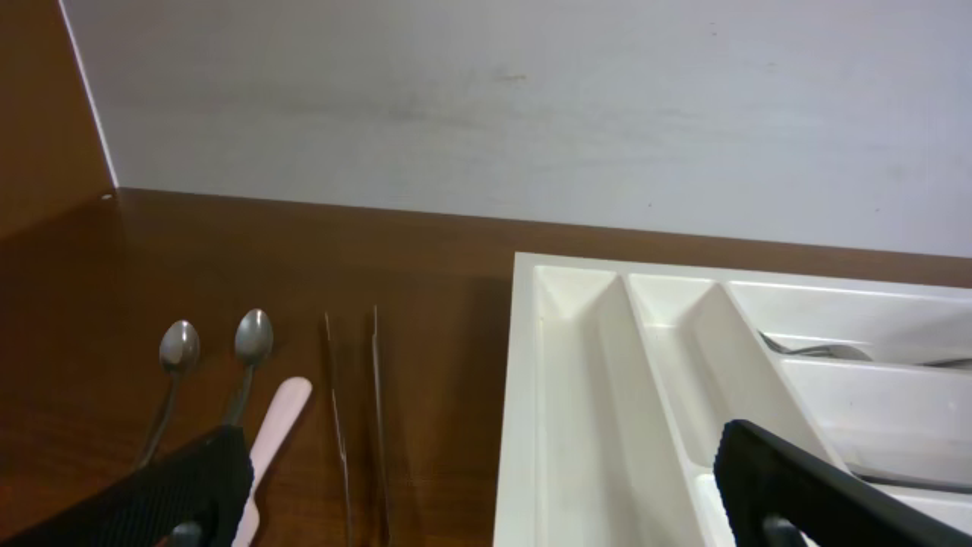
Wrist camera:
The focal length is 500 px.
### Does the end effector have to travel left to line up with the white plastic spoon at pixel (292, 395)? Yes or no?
Yes.

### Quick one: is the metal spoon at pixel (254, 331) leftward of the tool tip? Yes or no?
Yes.

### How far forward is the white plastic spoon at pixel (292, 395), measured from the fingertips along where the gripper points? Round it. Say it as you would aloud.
Nineteen centimetres.

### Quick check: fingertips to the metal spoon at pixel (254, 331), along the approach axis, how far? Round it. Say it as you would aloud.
Twenty-four centimetres.

